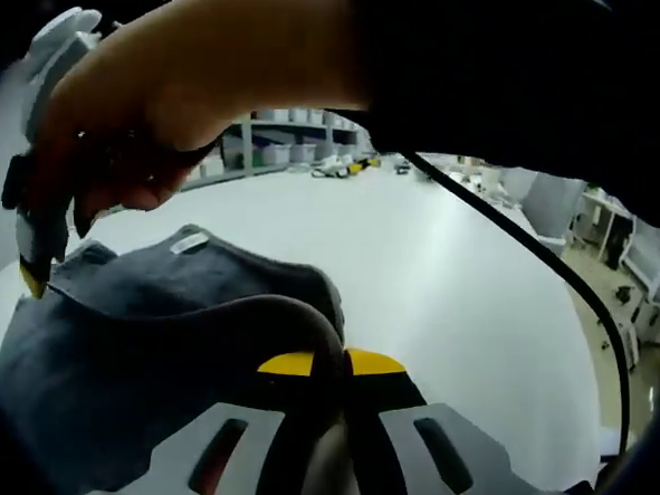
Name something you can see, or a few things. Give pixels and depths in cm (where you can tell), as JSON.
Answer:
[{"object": "white label", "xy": [190, 243]}, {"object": "white table", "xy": [434, 269], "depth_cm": 23.3}, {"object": "grey towel", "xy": [135, 359]}, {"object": "black cable", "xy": [524, 235]}]

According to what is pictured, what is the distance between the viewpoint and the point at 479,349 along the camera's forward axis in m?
0.13

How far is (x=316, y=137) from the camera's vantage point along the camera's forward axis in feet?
11.99

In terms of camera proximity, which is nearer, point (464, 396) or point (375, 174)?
point (464, 396)

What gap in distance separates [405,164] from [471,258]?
3.990ft

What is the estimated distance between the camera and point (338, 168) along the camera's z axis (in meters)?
0.94

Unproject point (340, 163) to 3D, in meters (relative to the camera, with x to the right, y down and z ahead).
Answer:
(0.043, -0.354, 0.963)

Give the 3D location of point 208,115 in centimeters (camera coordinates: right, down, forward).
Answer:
(-5.2, -5.6, 8.1)

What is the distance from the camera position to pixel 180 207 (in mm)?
585

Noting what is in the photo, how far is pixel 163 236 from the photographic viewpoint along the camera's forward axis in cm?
35.4

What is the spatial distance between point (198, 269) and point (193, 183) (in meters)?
2.28

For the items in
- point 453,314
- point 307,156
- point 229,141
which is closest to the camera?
point 453,314

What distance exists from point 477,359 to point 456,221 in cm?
32.1

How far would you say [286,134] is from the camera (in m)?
3.30

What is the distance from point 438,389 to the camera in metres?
0.11

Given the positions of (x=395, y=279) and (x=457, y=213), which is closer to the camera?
(x=395, y=279)

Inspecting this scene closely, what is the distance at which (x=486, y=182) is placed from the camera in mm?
573

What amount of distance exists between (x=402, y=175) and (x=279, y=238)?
0.86 m
